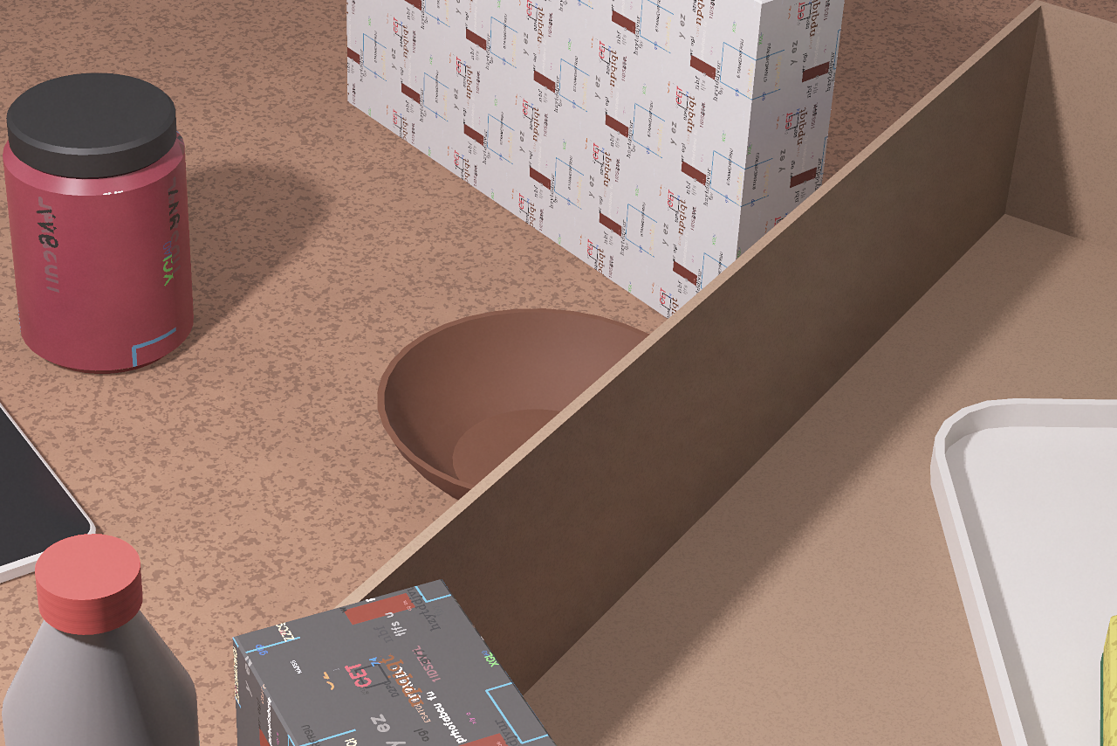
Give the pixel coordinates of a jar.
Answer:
(99,222)

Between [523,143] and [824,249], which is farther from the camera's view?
[523,143]

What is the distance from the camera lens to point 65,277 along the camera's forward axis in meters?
1.038

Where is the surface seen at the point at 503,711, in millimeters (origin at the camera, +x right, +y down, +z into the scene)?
(-14, 85, 600)

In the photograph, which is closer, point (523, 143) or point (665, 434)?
point (665, 434)

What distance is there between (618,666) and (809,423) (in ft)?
0.616

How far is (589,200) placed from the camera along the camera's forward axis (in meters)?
1.146

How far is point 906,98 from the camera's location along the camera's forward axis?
132.4cm

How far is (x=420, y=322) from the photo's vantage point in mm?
1118

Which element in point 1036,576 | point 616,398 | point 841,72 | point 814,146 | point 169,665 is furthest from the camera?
point 841,72

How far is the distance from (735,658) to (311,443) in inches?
8.72

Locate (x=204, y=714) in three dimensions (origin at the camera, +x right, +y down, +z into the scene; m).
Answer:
(-0.133, 0.128, 0.894)

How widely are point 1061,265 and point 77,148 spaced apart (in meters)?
0.486

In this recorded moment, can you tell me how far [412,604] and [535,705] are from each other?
279 mm

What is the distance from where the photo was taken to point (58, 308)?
3.440ft

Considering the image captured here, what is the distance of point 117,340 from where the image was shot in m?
1.057

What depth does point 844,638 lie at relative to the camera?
0.941 meters

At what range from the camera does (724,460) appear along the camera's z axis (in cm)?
100.2
